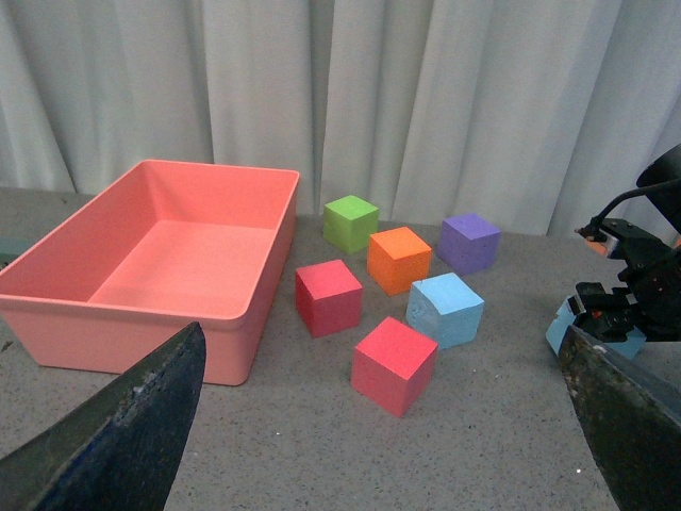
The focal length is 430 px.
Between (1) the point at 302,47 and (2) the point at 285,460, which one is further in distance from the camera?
(1) the point at 302,47

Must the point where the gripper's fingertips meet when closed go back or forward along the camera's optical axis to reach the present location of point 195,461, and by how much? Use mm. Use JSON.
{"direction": "forward", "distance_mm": 251}

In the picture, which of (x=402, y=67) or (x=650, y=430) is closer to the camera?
(x=650, y=430)

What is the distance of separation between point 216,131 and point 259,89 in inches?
3.82

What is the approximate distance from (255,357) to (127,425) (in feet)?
1.309

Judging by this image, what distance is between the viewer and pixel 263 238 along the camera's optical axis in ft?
2.152

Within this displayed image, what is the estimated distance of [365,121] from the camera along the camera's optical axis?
0.637m

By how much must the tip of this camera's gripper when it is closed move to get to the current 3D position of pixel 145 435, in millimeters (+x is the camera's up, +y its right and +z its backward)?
(-12, -44, 28)

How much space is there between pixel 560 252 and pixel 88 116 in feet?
2.632

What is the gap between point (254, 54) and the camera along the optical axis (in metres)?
0.598

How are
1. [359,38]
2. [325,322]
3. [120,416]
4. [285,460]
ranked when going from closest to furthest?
[120,416] < [285,460] < [325,322] < [359,38]

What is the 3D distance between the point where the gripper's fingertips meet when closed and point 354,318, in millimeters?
398

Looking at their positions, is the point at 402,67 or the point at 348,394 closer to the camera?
the point at 348,394

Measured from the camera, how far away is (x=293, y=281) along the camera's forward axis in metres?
0.576

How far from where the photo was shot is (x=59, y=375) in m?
0.417

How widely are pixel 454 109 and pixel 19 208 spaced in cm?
71.7

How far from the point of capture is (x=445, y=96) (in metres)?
0.598

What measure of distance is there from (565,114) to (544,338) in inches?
12.79

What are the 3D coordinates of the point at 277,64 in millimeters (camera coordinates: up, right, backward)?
(282, -90, -604)

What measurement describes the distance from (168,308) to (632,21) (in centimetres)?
70.2

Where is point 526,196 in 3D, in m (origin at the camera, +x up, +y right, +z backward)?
(0.104, 0.297, -0.675)

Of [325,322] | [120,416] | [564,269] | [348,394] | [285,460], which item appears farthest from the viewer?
[564,269]

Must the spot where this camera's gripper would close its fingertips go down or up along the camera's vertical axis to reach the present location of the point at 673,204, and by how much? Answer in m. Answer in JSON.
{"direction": "up", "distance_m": 0.063}

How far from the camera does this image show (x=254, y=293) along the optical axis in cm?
39.6

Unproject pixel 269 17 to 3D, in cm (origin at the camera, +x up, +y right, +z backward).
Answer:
(33.1, -9.5, -57.1)

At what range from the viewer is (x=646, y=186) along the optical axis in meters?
0.336

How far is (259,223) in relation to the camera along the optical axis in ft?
2.210
